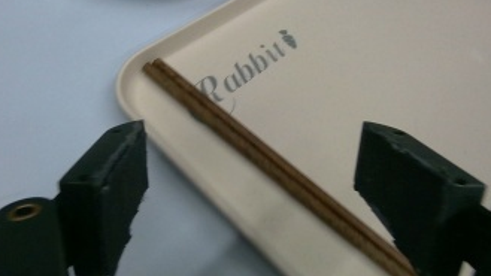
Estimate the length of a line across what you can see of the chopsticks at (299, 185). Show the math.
Physical span ≈ 1.4 cm
Edge pixels: (291, 196), (307, 176)
Span in pixels = √((307 − 291)² + (196 − 176)²) = 26 px
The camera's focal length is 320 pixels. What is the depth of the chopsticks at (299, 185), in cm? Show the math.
Depth = focal length × physical span / span in pixels = 320 × 1.4 / 26 = 17.2 cm
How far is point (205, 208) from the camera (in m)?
0.16
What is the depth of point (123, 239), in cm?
7.4
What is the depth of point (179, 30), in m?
0.22
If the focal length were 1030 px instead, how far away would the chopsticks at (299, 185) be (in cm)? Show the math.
Depth = focal length × physical span / span in pixels = 1030 × 1.4 / 26 = 55.5 cm
